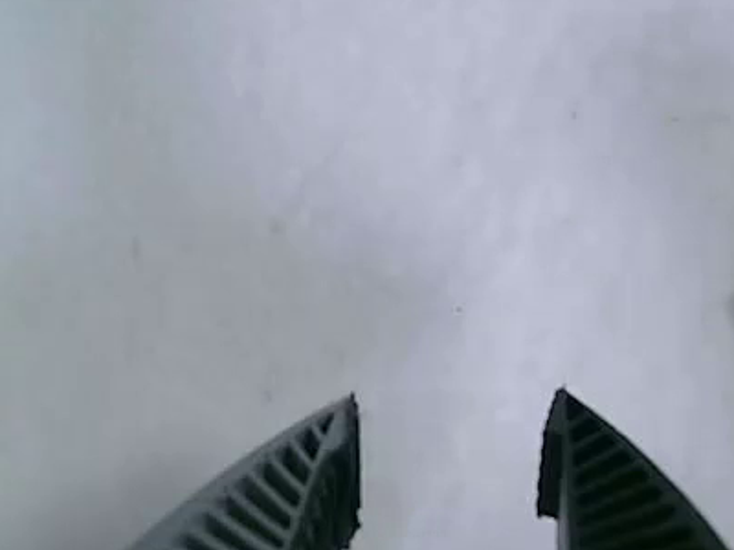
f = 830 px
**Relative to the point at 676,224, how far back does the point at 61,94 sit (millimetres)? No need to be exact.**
Compared with the point at 676,224, the point at 61,94 is farther from the lens by 34mm.

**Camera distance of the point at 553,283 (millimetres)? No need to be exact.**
The point at 553,283 sits 167mm from the camera.

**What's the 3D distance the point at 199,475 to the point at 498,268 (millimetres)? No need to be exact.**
The point at 498,268 lies at a distance from the point at 199,475 of about 78mm.

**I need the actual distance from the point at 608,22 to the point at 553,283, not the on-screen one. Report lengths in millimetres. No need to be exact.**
A straight line from the point at 608,22 to the point at 553,283 would be 56mm long.

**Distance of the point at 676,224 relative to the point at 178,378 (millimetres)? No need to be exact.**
A straight line from the point at 178,378 to the point at 676,224 would be 110mm long.

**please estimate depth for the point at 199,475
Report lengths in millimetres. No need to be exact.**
Seen from the camera, the point at 199,475 lies at a depth of 179mm.

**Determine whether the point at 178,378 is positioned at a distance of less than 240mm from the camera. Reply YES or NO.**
YES

